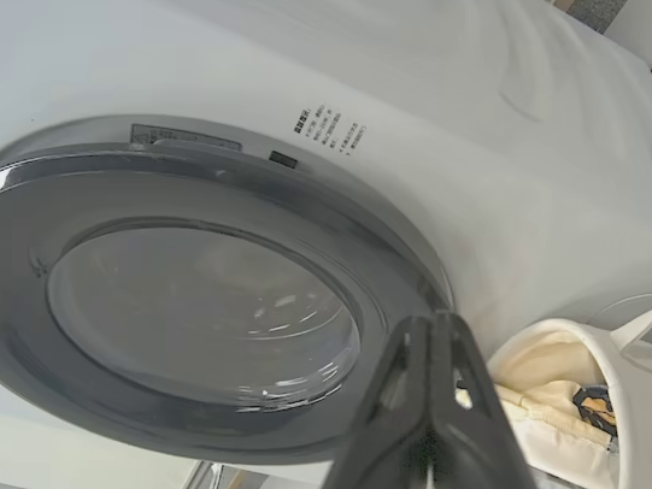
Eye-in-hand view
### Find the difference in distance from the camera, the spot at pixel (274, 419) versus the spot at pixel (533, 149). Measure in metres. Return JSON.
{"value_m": 0.236}

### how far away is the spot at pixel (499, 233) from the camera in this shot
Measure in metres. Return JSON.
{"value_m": 0.486}

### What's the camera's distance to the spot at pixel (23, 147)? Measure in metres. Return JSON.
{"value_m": 0.466}

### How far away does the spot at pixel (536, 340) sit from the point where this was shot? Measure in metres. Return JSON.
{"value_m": 0.534}

